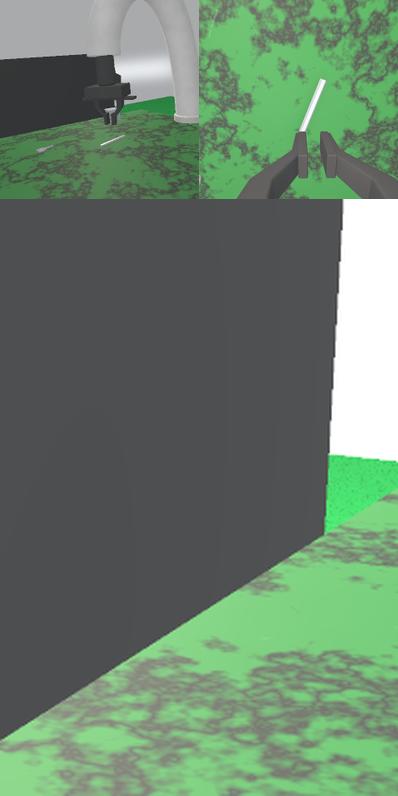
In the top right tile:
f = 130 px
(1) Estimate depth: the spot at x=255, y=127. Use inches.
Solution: Approximately 6 inches.
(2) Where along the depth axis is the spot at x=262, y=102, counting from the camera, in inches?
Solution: Approximately 6 inches.
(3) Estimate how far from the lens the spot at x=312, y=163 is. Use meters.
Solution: Approximately 0.17 meters.
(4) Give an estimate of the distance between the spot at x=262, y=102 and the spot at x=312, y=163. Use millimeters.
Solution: Approximately 100 millimeters.
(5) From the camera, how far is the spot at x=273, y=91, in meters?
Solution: Approximately 0.14 meters.
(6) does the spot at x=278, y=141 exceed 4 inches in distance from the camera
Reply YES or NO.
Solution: YES.
